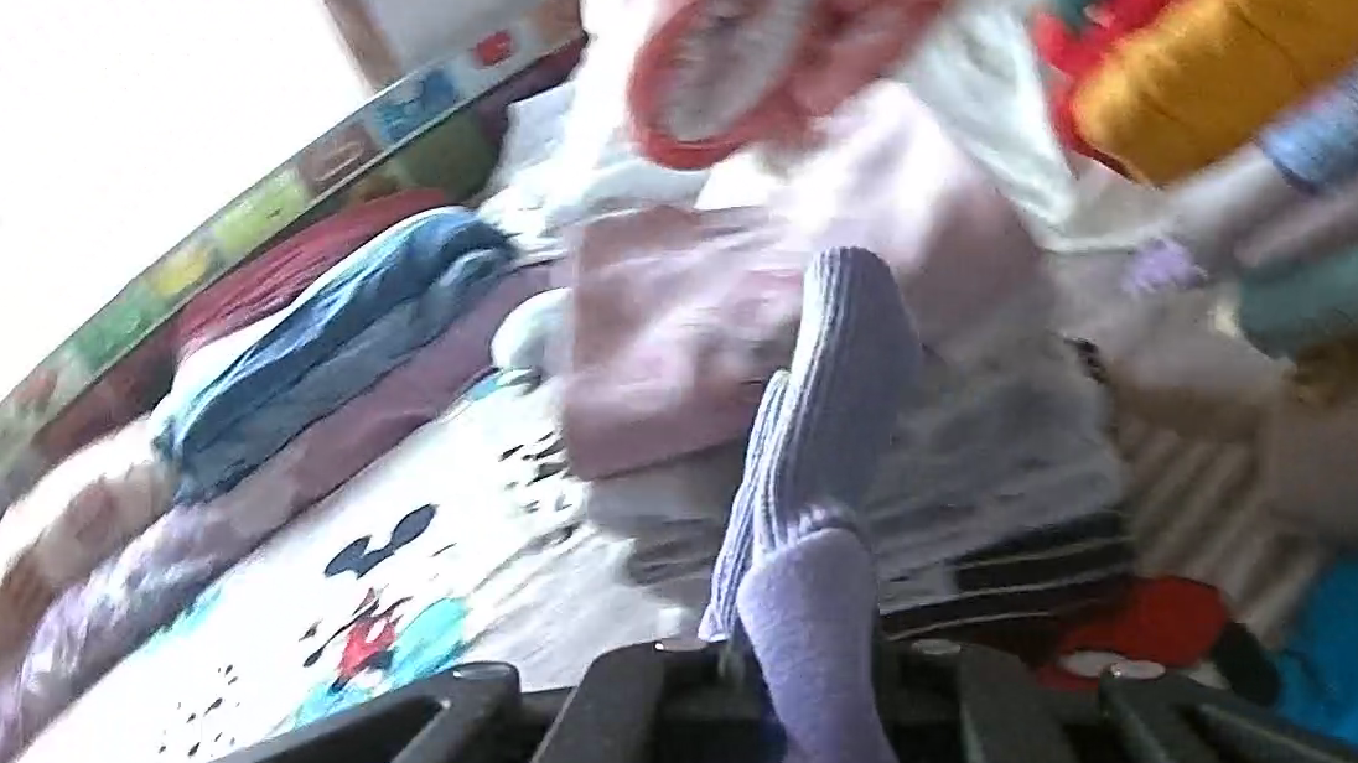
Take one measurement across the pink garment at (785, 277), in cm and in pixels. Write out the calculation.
Physical size ≈ 19.0 cm
Edge pixels: (563, 384), (989, 180)
Size in the image = √((989 - 563)² + (384 - 180)²) = 472 px
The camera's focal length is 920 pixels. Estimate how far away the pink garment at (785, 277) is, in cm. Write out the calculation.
Depth = focal length × physical size / size in the image = 920 × 19.0 / 472 = 37.0 cm
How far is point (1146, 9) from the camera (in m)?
0.427
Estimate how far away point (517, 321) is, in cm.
99.8
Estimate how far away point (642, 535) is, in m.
0.368
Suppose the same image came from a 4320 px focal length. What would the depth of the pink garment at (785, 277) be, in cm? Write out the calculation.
Depth = focal length × physical size / size in the image = 4320 × 19.0 / 472 = 173.9 cm
